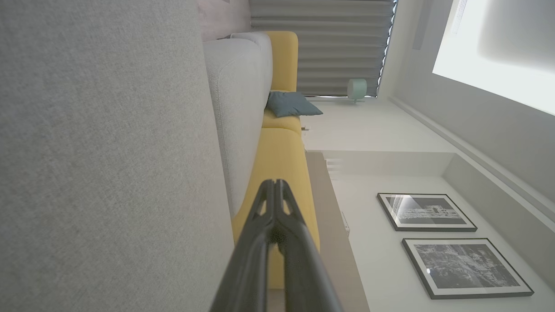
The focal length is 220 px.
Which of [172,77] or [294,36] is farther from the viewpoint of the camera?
[294,36]

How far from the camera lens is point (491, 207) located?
5.558 feet

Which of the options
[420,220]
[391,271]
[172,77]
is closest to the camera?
[172,77]

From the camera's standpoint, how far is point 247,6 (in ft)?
9.571

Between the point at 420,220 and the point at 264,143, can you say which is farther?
the point at 420,220

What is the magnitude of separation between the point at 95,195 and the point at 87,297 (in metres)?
0.071

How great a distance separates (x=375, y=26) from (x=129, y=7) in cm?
396.2

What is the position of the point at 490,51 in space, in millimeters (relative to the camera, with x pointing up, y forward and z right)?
(994, 2077, 2013)

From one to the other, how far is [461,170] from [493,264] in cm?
96.4

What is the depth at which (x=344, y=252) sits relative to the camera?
1138 millimetres

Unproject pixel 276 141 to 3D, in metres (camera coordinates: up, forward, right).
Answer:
(0.101, 1.555, -0.010)

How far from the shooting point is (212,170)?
387 mm

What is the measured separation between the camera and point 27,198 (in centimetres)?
10.6

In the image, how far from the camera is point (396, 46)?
3.449 meters

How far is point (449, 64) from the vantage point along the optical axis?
259.3 cm

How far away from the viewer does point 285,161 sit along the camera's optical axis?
1.328 m

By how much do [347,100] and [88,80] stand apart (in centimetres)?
390.8

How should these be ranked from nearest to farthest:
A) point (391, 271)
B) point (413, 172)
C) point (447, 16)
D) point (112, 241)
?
1. point (112, 241)
2. point (391, 271)
3. point (413, 172)
4. point (447, 16)

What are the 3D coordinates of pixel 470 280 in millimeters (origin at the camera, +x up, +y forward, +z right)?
(-730, 1227, 1129)

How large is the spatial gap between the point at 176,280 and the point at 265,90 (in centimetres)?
154.6

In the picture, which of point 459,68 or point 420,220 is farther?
point 459,68

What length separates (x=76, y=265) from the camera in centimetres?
13.3

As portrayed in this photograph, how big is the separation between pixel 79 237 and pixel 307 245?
0.155 meters
